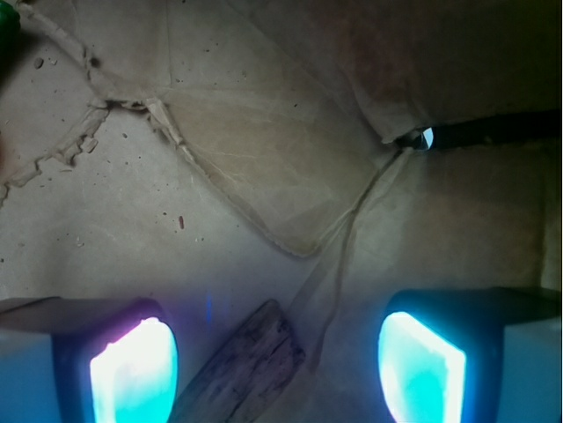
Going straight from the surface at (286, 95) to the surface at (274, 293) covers 7.1 cm.
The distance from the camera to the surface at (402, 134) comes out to 9.7 cm.
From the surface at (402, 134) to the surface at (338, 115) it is 2.5 cm.
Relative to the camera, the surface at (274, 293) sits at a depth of 9.8 cm.
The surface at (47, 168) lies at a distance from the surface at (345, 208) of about 9.6 cm.
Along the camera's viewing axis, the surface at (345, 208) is 10.3 cm out.
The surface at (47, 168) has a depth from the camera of 8.3 cm.
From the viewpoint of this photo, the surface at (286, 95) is 10.5 cm away.
